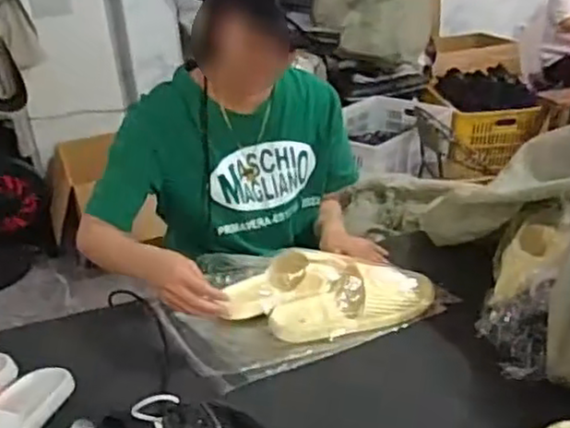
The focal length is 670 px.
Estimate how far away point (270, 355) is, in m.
0.97
